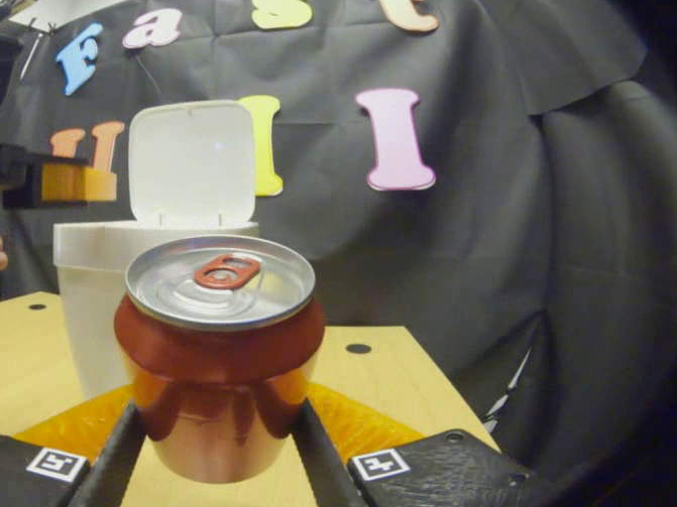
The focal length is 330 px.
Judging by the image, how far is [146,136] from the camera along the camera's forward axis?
0.384m

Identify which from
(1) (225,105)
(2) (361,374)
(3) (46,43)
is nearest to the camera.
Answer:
(1) (225,105)

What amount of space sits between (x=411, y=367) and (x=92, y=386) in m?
0.529

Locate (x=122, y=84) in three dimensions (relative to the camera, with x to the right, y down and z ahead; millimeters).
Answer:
(-656, -657, 747)

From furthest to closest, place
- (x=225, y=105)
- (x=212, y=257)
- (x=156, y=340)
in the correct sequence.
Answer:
1. (x=225, y=105)
2. (x=212, y=257)
3. (x=156, y=340)

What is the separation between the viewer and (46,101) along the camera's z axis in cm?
72.1

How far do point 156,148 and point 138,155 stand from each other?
1.29 inches

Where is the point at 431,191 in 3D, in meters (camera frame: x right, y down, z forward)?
(0.236, -0.164, 0.756)

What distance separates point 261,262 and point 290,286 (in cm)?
1.5

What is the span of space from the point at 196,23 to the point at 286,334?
3.877ft

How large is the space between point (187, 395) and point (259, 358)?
24mm

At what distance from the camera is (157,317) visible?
2.71 inches

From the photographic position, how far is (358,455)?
0.280 ft

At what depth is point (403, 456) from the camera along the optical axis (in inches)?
3.03

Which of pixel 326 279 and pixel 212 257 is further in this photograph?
pixel 326 279

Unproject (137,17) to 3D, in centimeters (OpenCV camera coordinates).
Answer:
(-64.7, -105.5, 73.4)

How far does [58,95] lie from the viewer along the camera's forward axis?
2.385 ft

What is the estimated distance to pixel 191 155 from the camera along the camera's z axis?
1.328ft

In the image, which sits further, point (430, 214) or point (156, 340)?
point (430, 214)

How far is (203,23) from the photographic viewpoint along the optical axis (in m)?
0.742

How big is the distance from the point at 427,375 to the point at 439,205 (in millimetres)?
437

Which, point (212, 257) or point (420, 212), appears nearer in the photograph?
point (212, 257)

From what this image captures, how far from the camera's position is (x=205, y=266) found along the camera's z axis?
89mm
